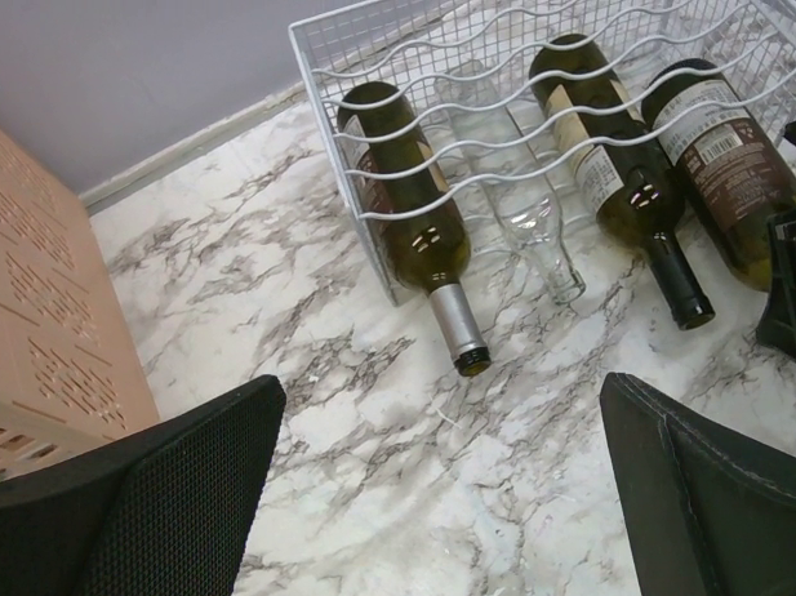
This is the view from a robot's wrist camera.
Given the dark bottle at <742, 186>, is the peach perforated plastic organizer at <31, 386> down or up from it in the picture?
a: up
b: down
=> b
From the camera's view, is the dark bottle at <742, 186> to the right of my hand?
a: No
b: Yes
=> b
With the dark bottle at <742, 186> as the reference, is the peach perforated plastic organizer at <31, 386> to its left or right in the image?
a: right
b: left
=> b
